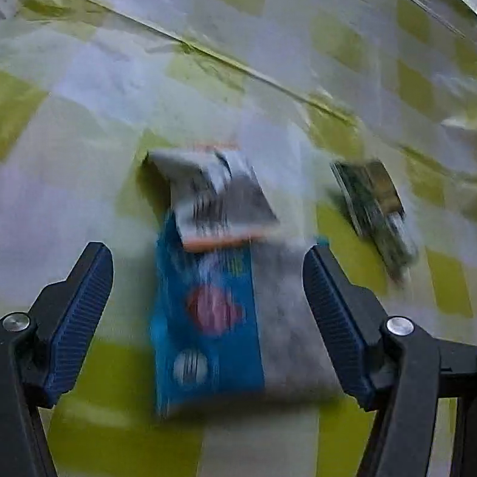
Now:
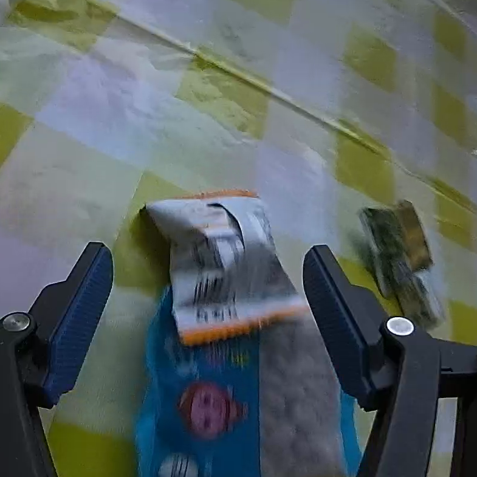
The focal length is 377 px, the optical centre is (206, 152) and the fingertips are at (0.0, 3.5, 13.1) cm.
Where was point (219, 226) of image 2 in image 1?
[210, 162]
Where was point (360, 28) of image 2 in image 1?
[326, 16]
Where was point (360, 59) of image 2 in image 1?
[327, 43]
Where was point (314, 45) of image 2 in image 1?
[285, 33]
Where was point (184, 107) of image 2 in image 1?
[174, 83]
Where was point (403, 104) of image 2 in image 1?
[369, 81]
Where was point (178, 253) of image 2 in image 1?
[177, 187]
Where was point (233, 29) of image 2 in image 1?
[212, 20]
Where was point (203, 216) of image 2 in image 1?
[196, 156]
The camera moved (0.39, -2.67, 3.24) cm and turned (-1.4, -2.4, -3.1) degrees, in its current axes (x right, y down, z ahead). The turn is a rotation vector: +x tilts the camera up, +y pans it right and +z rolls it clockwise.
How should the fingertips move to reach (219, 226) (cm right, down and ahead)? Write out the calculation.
Same point in image 1: (210, 162)
Lens distortion: small
Corrected for the turn = (210, 162) rotated by (1.4, 2.4, 3.1) degrees = (226, 153)
Disparity in y = 153 - 226 = -73 px
Pixels from centre = 153 - 152 = 1 px
Depth = (focal length * move down - pixels from centre * move ahead) / disparity = (377 * (-2.67) - 1 * 3.24) / (-73) = (-1006.59 - 3.24) / (-73) = -1009.83 / (-73) = 13.8 cm
Right of the camera = (x - centre x) * depth / focal length = (219 - 206) * 13.8 / 377 = 0.5 cm
Down from the camera = (y - centre y) * depth / focal length = (226 - 152) * 13.8 / 377 = 2.7 cm
From the fingertips = (right, down, depth) - fingertips = (0.5, 2.7, 13.8) - (0.0, 3.5, 13.1) = (0.5, -0.8, 0.7) cm
Between the fingers? maybe
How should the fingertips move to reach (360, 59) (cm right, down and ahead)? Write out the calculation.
Same point in image 1: (327, 43)
Lens distortion: too large to triangulate
Depth by eye ≈ 29.4 cm
Right of the camera ≈ 13.0 cm
Down from the camera ≈ -7.9 cm
From the fingertips = (right, down, depth) - fingertips = (13.0, -7.9, 29.4) - (0.0, 3.5, 13.1) = (13.0, -11.4, 16.3) cm
Between the fingers? no
